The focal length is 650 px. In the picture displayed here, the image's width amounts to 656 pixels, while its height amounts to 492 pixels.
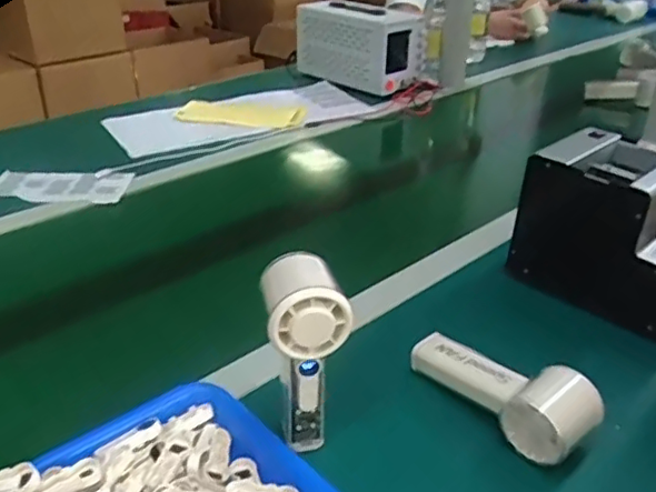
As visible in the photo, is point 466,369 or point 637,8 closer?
point 466,369

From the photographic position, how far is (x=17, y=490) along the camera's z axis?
0.413 m

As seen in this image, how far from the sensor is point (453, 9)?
130.0 cm

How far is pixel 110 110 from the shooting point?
122.0 cm

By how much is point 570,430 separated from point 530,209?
0.272 metres

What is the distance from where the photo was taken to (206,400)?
512 mm

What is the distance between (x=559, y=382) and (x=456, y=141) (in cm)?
112.0

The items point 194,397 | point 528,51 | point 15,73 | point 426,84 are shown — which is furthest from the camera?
point 15,73

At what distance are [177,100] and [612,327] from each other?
936 millimetres

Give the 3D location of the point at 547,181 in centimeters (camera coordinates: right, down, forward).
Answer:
(22.0, -6.5, 65.4)

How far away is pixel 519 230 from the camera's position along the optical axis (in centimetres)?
69.9

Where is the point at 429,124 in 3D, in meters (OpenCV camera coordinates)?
(0.214, -0.255, 1.367)

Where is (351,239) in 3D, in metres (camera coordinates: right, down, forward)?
(0.058, -0.016, 1.575)

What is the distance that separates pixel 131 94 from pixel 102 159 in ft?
5.296

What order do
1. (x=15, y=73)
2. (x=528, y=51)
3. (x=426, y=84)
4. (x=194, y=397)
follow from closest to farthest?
(x=194, y=397)
(x=426, y=84)
(x=528, y=51)
(x=15, y=73)

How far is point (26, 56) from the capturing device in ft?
7.776

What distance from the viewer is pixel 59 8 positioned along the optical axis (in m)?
2.278

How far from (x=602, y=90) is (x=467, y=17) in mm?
310

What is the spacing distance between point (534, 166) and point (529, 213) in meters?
0.052

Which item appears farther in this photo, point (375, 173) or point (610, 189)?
point (375, 173)

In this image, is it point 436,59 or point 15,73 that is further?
point 15,73

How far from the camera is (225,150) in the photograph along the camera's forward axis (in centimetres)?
105.9

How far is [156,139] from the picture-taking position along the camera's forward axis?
1.066 metres
